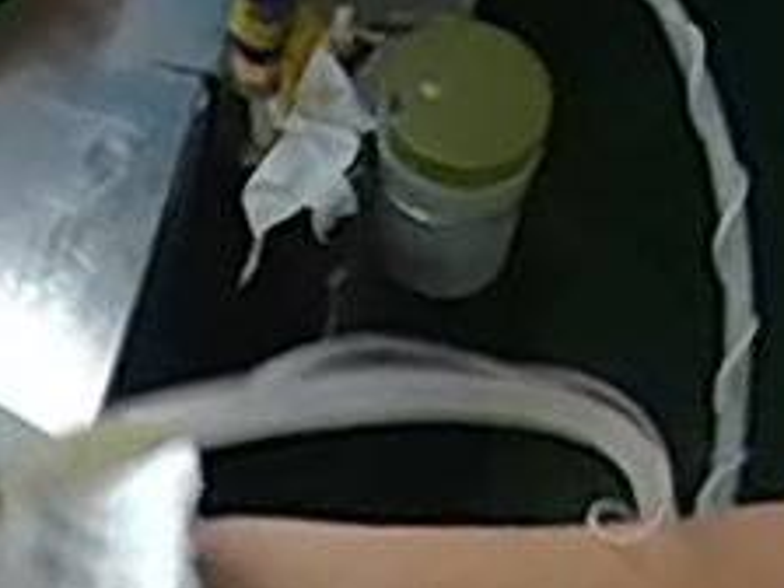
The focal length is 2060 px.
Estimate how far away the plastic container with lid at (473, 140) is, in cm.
94.7
